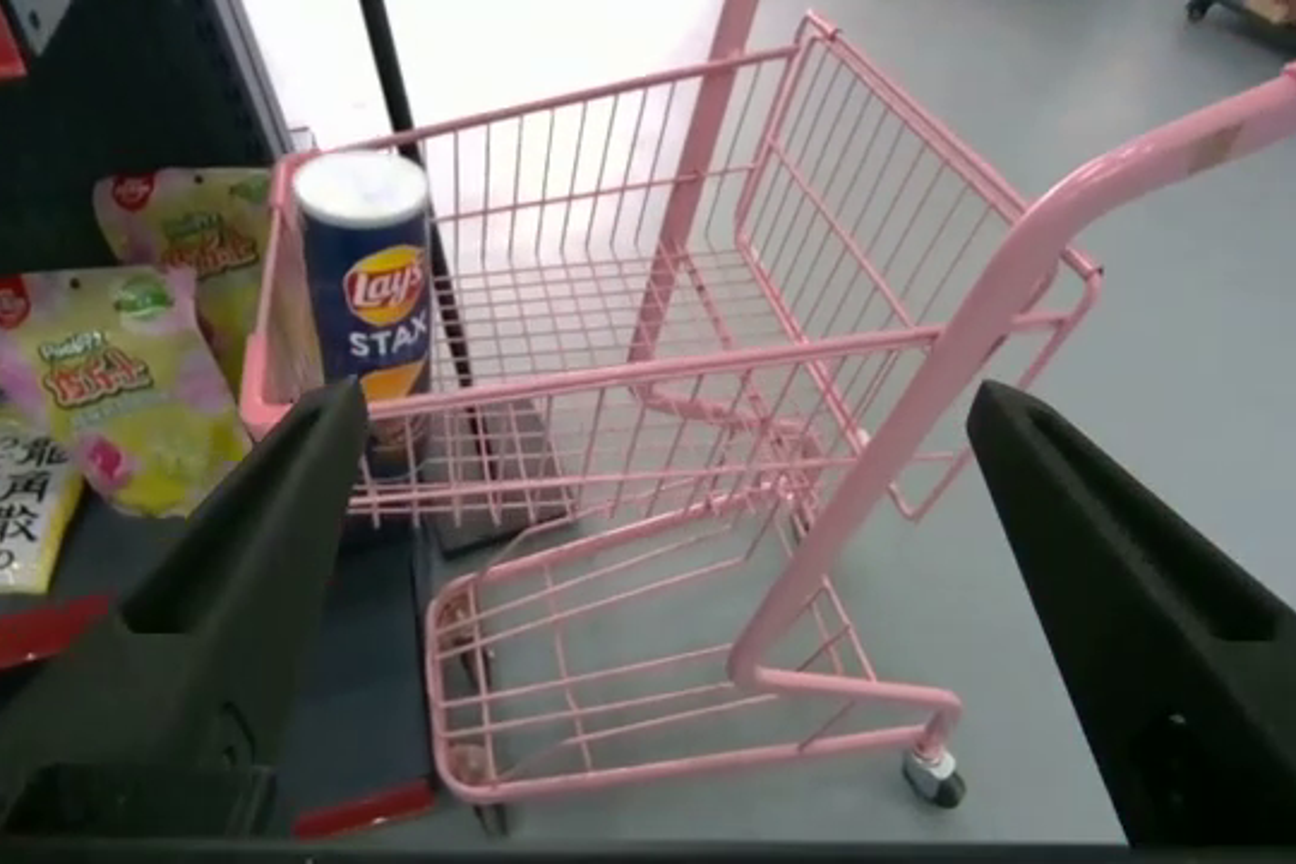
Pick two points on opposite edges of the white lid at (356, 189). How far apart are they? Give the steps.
True size ≈ 6.6 cm
Edge pixels: (294, 189), (428, 189)
Size in the image = 428 - 294 = 134 px
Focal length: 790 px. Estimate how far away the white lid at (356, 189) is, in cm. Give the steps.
Depth = focal length × true size / size in the image = 790 × 6.6 / 134 = 38.9 cm
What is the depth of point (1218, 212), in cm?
179.9
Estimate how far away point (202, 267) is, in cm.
66.6
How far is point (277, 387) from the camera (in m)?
0.457
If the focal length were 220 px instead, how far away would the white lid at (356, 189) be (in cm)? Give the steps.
Depth = focal length × true size / size in the image = 220 × 6.6 / 134 = 10.8 cm
